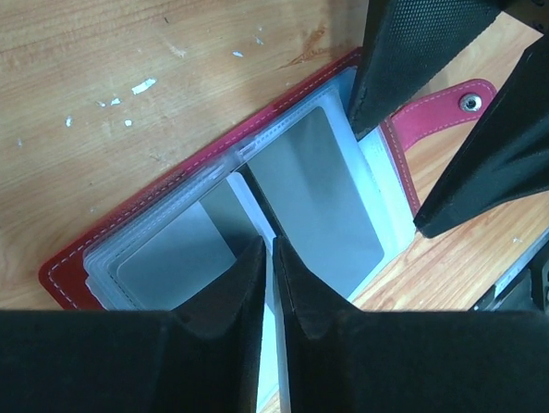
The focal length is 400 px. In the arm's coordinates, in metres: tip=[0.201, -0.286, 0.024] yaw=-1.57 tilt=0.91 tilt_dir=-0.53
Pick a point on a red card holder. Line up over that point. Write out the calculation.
Red card holder: pixel (433, 112)
Where the gripper would land: (243, 235)
Gap right in the picture ≈ 0.104 m
Gap up in the picture ≈ 0.055 m
Picture right, in the arm's axes = (cos(yaw), sin(yaw)) = (cos(-1.57), sin(-1.57)) = (0.001, -1.000)
Picture up, in the arm's axes = (-sin(yaw), cos(yaw)) = (1.000, 0.001)
Move = gap right × picture right + gap up × picture up = 0.104 × (0.001, -1.000) + 0.055 × (1.000, 0.001) = (0.055, -0.104) m
Goal = tip + move = (0.201, -0.286) + (0.055, -0.104) = (0.256, -0.390) m
Length of the move = √(0.055² + (-0.104)²) = 0.118 m
Lined up to begin with (within 0.02 m)? 0.118 ≥ 0.02, so no
